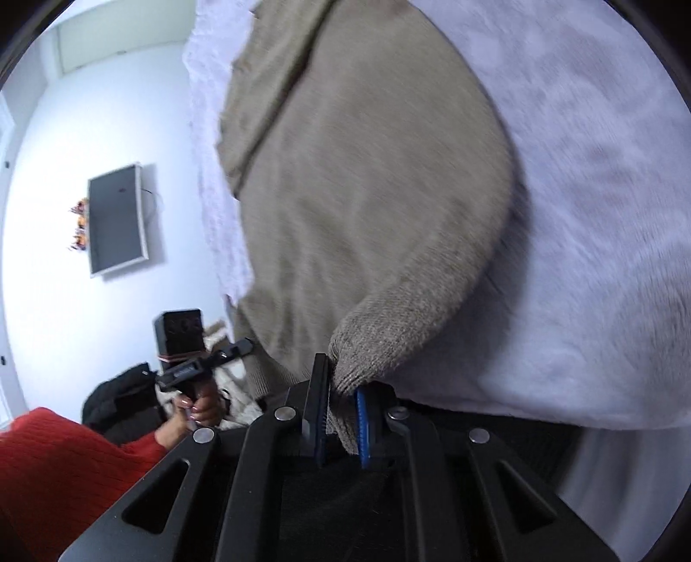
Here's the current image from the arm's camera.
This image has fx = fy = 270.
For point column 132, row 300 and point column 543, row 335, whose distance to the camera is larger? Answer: point column 132, row 300
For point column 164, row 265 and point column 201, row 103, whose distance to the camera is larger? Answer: point column 164, row 265
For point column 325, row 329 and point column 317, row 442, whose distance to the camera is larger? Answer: point column 325, row 329
